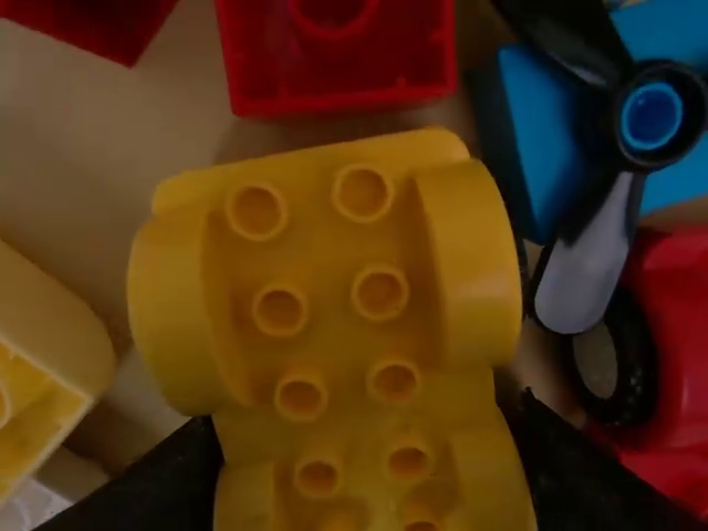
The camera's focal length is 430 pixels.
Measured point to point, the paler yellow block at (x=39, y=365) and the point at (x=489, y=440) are 7.9 cm apart.
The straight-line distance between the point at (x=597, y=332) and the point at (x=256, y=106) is 7.4 cm.
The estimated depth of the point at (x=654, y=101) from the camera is 6.5 cm.
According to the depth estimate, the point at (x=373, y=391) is 6.8 cm from the camera.
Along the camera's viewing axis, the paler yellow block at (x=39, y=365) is 7.4 cm out.
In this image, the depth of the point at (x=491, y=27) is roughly 8.4 cm.
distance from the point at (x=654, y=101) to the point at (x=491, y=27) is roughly 3.4 cm
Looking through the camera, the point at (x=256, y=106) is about 6.6 cm away.
